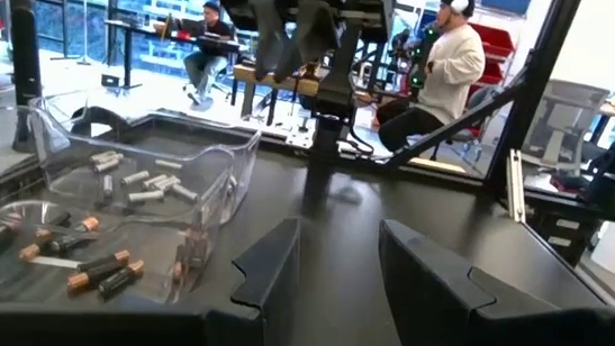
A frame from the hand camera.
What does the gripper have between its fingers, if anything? Nothing
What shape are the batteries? The batteries are small cylinders.
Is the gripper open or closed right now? Open
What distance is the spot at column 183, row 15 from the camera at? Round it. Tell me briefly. Close to 3.4 metres.
